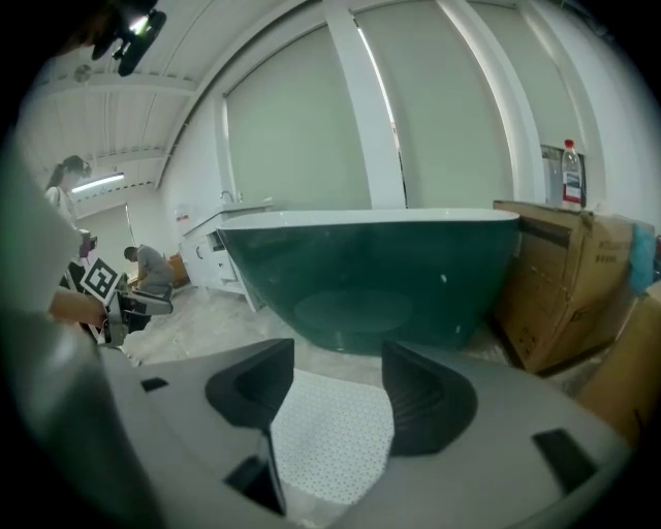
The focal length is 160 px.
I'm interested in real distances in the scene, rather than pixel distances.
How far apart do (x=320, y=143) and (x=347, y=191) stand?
1.504 feet

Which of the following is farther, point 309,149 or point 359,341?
point 309,149

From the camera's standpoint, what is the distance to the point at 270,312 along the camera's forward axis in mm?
1061

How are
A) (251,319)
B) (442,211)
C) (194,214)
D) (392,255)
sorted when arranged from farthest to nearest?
(194,214) → (251,319) → (442,211) → (392,255)

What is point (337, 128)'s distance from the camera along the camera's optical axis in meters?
0.946

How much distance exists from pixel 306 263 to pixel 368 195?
0.855 metres

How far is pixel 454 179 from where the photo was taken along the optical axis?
0.800 metres

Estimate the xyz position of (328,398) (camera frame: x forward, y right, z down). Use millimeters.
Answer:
(437, -21, 461)

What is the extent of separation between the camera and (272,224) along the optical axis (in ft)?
3.268

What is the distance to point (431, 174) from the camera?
85.7 cm

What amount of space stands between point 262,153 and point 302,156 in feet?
1.648

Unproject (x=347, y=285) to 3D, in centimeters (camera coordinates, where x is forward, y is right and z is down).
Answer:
(42.1, 3.4, 5.9)

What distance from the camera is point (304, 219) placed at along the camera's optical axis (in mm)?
1055

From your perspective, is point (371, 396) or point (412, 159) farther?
point (412, 159)

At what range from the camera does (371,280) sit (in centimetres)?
39.4

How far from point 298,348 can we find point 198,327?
1001 mm

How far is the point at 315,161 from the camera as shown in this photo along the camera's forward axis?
1.111 meters
